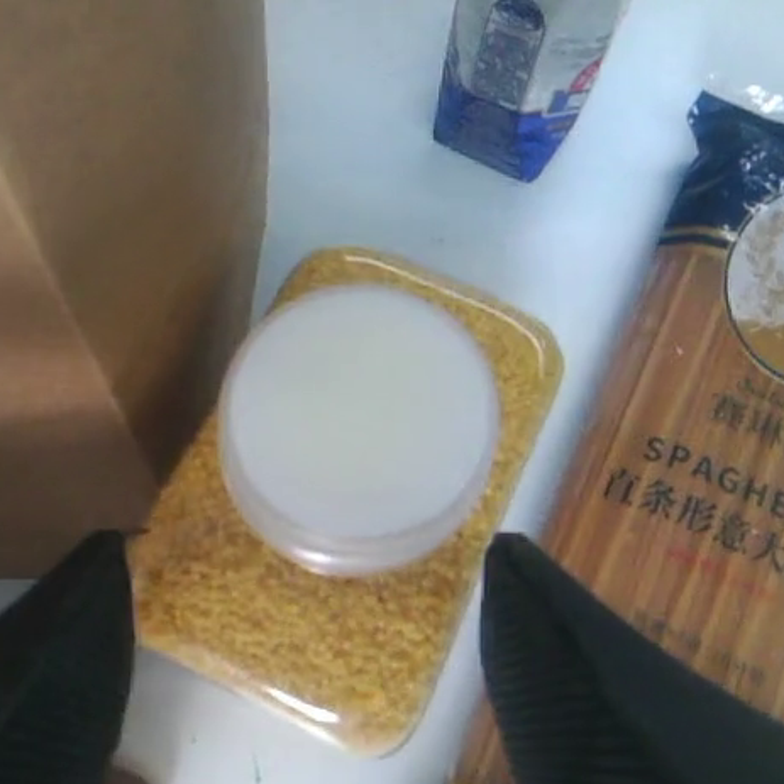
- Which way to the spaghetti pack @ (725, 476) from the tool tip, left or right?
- right
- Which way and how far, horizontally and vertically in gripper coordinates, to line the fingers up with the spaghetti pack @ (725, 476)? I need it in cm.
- right: 11.8 cm, then down: 4.0 cm
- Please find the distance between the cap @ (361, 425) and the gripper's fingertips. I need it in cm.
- 2.5 cm
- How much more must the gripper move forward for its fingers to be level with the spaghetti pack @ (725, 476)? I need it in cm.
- 11.1 cm
